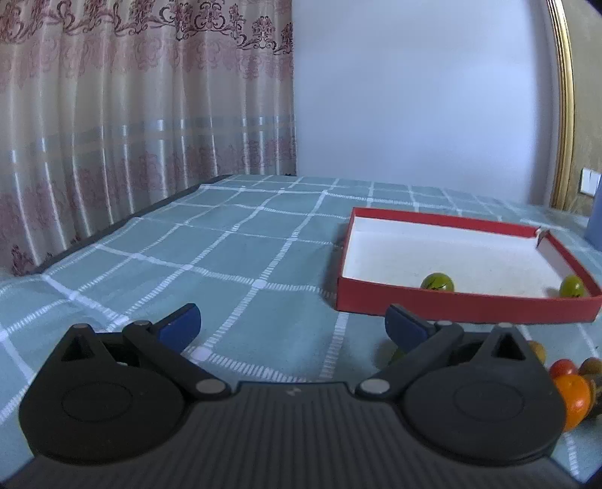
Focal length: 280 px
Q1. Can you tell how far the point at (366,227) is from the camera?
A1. Roughly 38.1 centimetres.

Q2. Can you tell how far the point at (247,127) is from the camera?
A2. Roughly 117.2 centimetres.

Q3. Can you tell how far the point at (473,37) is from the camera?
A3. Roughly 72.9 centimetres.

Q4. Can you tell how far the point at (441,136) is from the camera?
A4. Roughly 97.9 centimetres.

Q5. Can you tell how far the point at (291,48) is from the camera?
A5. Roughly 115.6 centimetres.

